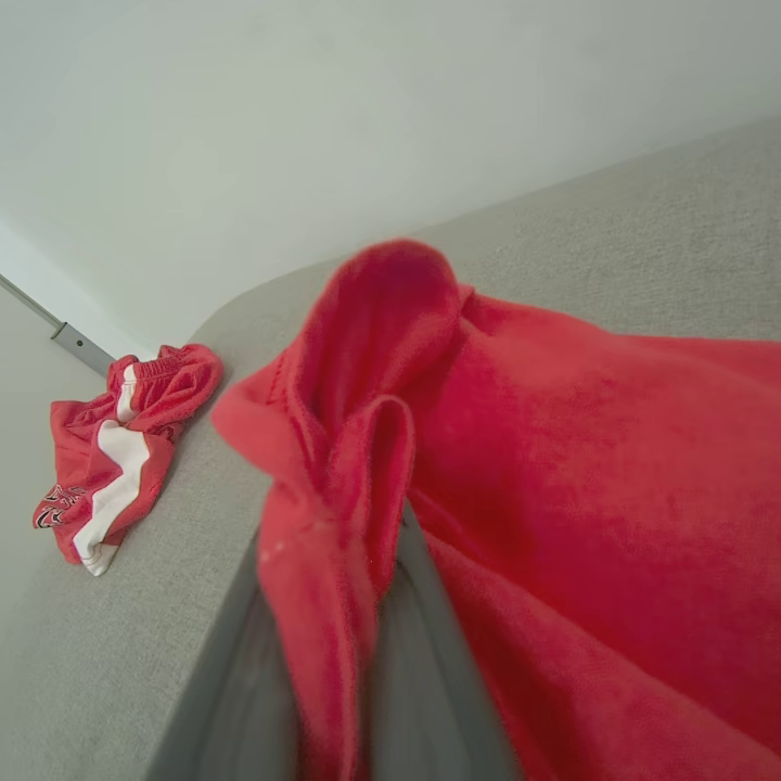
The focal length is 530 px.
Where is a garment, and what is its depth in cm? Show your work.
Location: (118, 430)
Endpoints: (56, 540), (153, 360)
Span in the image = sqrt((153 - 56)**2 + (540 - 360)**2) = 204 px
True span ~ 16.0 cm
Depth = focal length * true span / span in the image = 530 * 16.0 / 204 = 41.6 cm
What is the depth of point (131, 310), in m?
1.01
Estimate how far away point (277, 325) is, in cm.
43.7
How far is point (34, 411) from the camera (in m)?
1.01
